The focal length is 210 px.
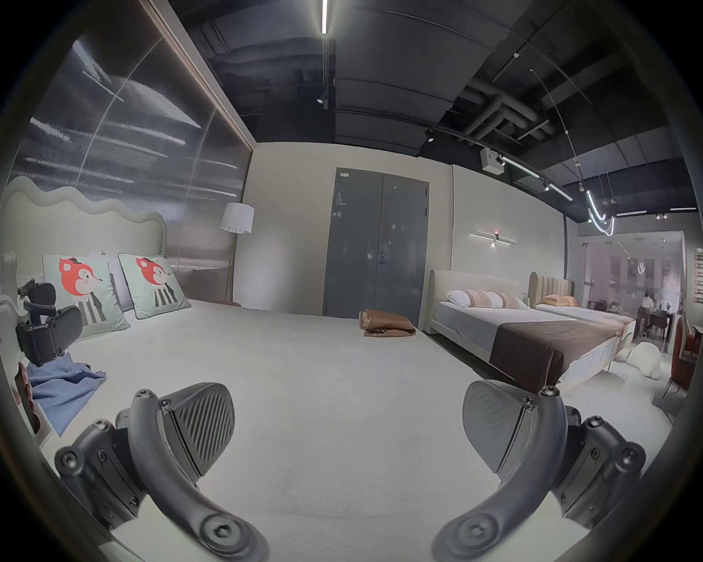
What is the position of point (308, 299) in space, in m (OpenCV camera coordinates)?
(-0.620, 0.254, 2.920)

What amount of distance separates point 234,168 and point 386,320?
2.86 m

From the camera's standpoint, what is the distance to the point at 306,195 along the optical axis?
283.4cm

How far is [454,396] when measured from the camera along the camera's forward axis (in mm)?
482

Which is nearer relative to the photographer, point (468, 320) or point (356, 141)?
point (468, 320)

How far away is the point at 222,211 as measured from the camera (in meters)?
2.29

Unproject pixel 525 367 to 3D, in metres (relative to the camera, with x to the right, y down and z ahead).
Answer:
(1.254, 0.618, 1.076)

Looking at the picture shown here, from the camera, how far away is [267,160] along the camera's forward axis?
108.30 inches

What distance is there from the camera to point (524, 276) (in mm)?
3204

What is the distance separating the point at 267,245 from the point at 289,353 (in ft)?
8.10

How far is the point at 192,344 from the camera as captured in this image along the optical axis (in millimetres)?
593

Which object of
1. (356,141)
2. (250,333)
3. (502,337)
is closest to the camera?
(250,333)

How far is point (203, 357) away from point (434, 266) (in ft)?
10.21

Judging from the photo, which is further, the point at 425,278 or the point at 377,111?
the point at 425,278

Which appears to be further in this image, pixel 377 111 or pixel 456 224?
pixel 456 224

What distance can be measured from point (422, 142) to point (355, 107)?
116.5 cm

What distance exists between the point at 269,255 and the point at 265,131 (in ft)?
7.12

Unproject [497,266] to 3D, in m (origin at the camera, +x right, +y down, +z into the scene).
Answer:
(2.619, -0.278, 3.141)

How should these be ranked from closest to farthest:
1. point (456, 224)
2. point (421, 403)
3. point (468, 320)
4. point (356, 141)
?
point (421, 403), point (468, 320), point (356, 141), point (456, 224)

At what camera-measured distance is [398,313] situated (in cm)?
307.5

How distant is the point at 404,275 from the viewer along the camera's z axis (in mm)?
3041

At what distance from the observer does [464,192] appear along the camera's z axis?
3.02 metres

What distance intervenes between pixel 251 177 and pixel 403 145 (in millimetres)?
2408
